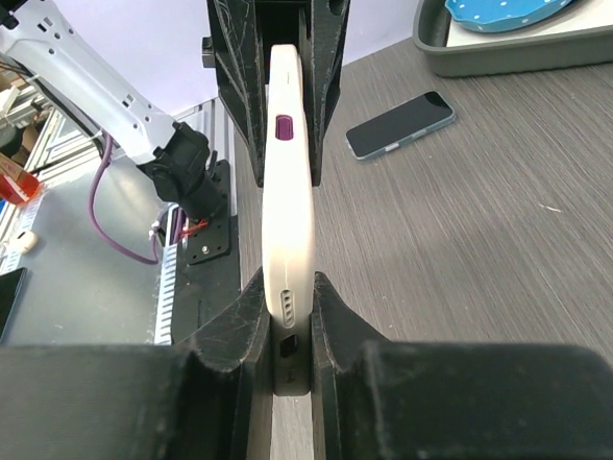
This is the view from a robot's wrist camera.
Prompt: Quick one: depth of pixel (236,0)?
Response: 6.9 inches, roughly.

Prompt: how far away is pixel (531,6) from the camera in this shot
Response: Its depth is about 21.8 inches.

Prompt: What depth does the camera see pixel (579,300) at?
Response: Looks like 14.9 inches.

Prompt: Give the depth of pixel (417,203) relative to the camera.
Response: Close to 19.9 inches.

